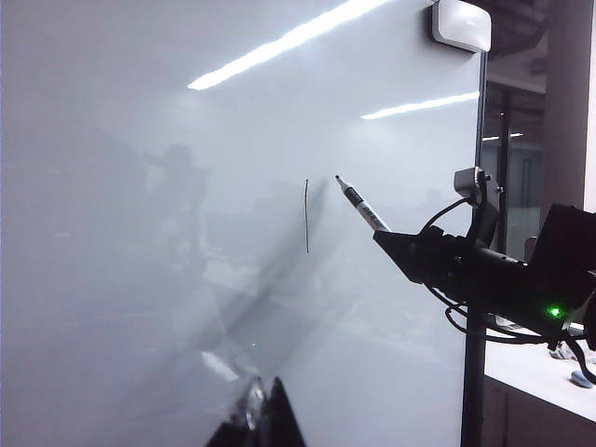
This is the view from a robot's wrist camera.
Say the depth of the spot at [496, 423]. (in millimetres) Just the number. 1576
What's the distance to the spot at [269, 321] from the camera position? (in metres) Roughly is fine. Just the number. 0.53
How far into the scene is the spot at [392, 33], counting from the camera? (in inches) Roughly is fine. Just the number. 25
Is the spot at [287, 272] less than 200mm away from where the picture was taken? No
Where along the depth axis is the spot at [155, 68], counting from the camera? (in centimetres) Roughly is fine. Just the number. 44
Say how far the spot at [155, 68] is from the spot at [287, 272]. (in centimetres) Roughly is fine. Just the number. 28
